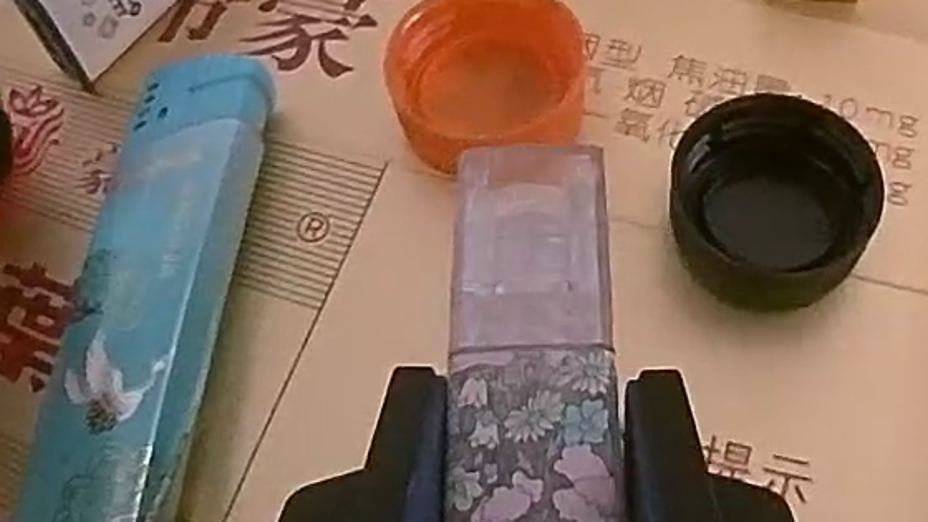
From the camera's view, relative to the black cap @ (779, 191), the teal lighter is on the left.
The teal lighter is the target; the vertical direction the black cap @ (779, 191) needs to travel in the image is down.
